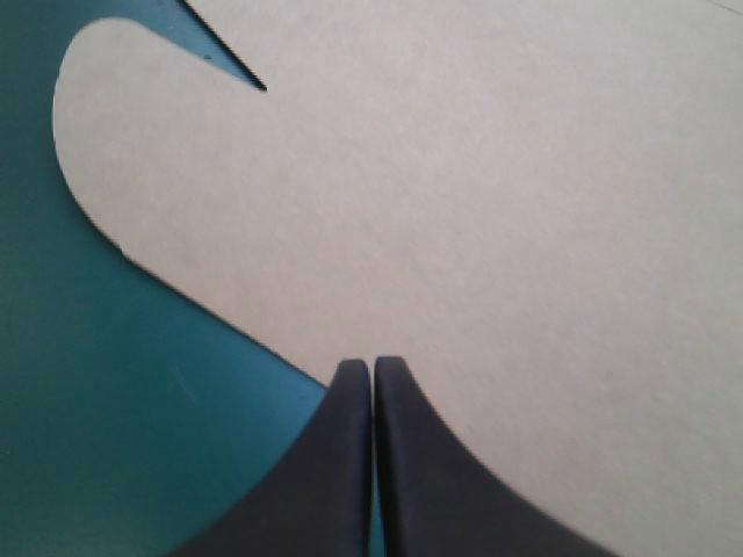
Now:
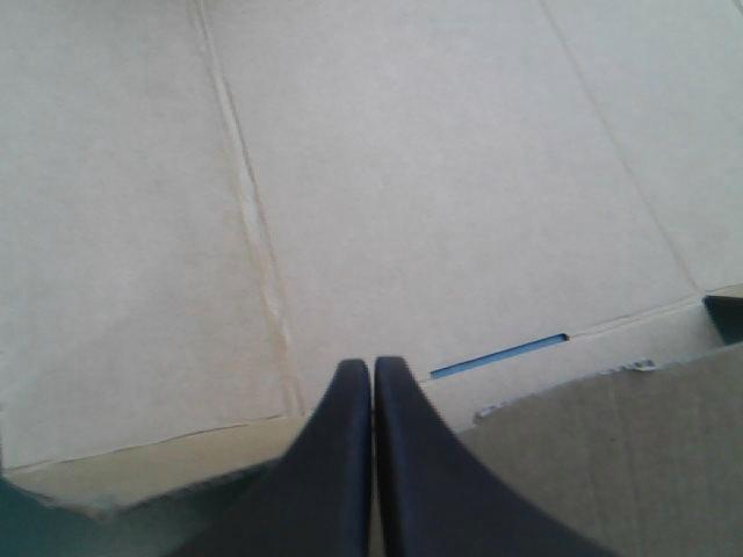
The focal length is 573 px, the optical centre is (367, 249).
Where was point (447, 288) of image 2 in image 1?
[411, 296]
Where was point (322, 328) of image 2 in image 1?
[281, 341]
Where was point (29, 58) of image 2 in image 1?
out of view
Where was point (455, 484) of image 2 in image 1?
on the gripper
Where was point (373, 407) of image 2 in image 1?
on the gripper
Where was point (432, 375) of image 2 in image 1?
hidden
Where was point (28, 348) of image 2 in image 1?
out of view
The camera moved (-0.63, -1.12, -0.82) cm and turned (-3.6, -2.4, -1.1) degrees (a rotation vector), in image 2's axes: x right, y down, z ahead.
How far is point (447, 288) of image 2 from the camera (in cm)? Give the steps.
Match in image 1: (411, 296)
Lens distortion: small
With the camera's turn undone = (411, 296) rotated by (3.6, 2.4, 1.1) degrees = (434, 261)
Disparity in y = 261 - 288 = -27 px
Pixels from centre = 261 - 249 = 12 px
Depth = (focal length * move down - pixels from centre * move ahead) / disparity = (573 * (-1.12) - 12 * (-0.82)) / (-27) = (-641.76 - (-9.84)) / (-27) = -631.92 / (-27) = 23.4 cm
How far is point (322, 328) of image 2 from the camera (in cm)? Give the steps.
Match in image 1: (281, 341)
Lens distortion: small
With the camera's turn undone = (281, 341) rotated by (3.6, 2.4, 1.1) degrees = (305, 303)
Disparity in y = 303 - 328 = -25 px
Pixels from centre = 303 - 249 = 54 px
Depth = (focal length * move down - pixels from centre * move ahead) / disparity = (573 * (-1.12) - 54 * (-0.82)) / (-25) = (-641.76 - (-44.28)) / (-25) = -597.48 / (-25) = 23.9 cm
